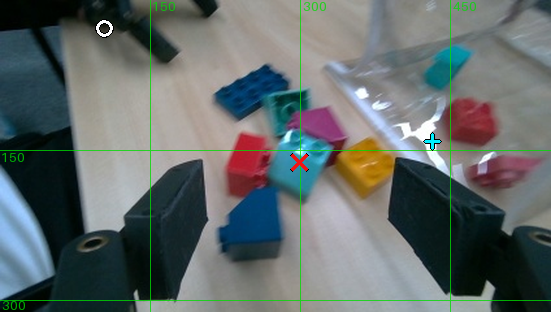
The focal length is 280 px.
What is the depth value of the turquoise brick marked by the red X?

The turquoise brick marked by the red X appears at a camera distance of 0.179 m.

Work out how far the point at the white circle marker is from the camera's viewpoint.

The distance between the lens and the point at the white circle marker is 0.297 m.

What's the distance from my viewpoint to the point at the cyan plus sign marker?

The distance between the camera and the point at the cyan plus sign marker comes out to 0.235 m.

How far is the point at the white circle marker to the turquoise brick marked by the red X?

The point at the white circle marker and the turquoise brick marked by the red X sit about 0.267 m from each other.

